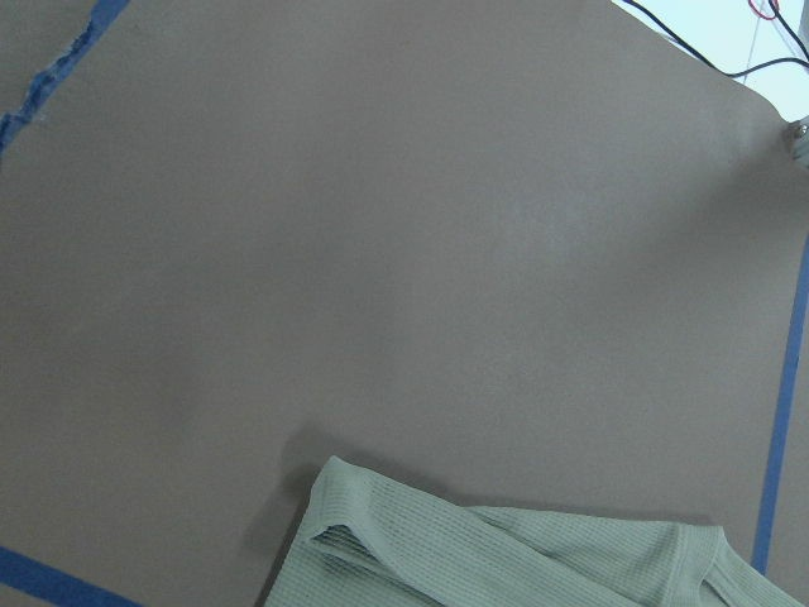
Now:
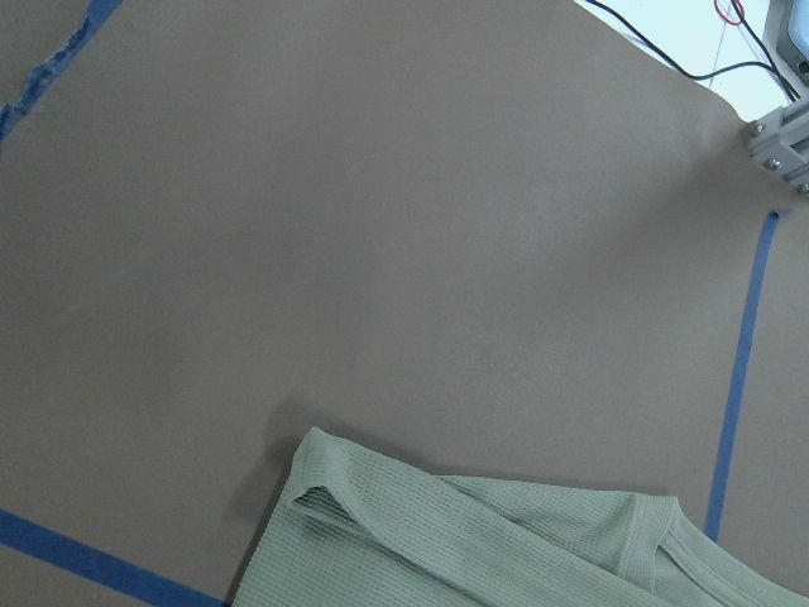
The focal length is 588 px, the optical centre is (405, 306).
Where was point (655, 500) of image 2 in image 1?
[699, 530]
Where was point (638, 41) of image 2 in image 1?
[671, 38]
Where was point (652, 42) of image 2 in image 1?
[684, 39]
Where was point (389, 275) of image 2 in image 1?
[413, 290]
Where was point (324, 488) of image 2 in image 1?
[344, 527]
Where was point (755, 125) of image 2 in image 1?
[798, 126]
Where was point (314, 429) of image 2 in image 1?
[333, 459]
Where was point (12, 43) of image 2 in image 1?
[13, 49]
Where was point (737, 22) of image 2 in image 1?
[771, 16]
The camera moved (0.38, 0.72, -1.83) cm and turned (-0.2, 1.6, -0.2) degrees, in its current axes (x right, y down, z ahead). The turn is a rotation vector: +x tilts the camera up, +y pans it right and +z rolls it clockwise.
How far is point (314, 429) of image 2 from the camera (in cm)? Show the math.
Same point in image 1: (333, 459)
Lens distortion: small
Corrected for the turn = (333, 459) rotated by (0.2, -1.6, 0.2) degrees = (316, 457)
Parallax in y = 457 - 429 = 28 px
Pixels from centre = 457 - 306 = 151 px
Depth = (focal length * move down - pixels from centre * move ahead) / parallax = (588 * 0.72 - 151 * (-1.83)) / 28 = (423.36 - (-276.33)) / 28 = 699.69 / 28 = 25.0 cm
